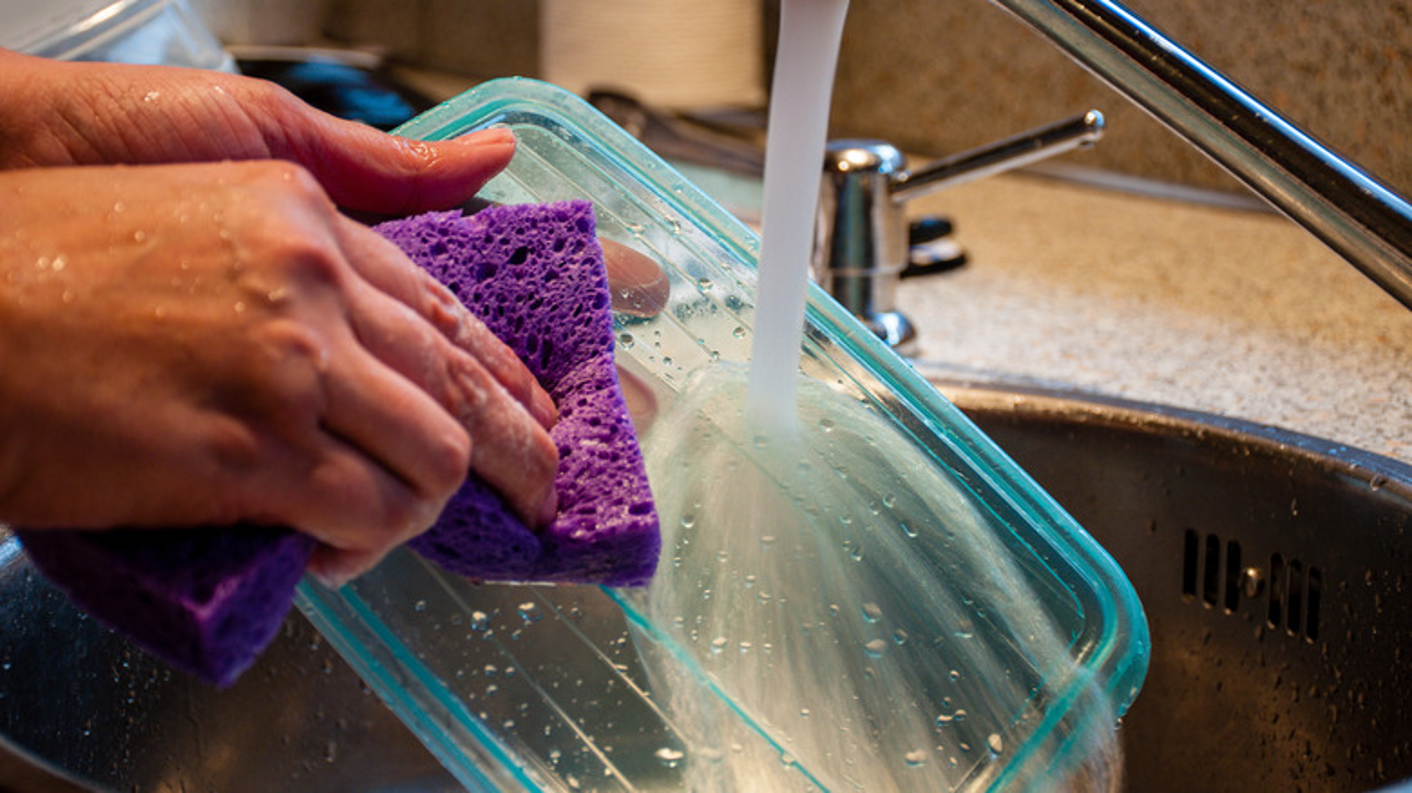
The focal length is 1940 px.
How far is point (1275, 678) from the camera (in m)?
0.699
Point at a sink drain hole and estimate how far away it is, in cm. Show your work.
Location: (1240, 578)
Opposite edges: (1183, 556), (1318, 609)
Apparent size = √((1318 − 1183)² + (609 − 556)²) = 145 px
True size ≈ 5.4 cm
Depth = focal length × true size / apparent size = 1940 × 5.4 / 145 = 72.2 cm
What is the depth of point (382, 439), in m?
0.449
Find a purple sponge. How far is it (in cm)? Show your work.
Location: (475, 529)
Opposite edges: (127, 632), (610, 344)
Apparent size = √((610 − 127)² + (632 − 344)²) = 562 px
True size ≈ 14.6 cm
Depth = focal length × true size / apparent size = 1940 × 14.6 / 562 = 50.4 cm
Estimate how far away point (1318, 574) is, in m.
0.692
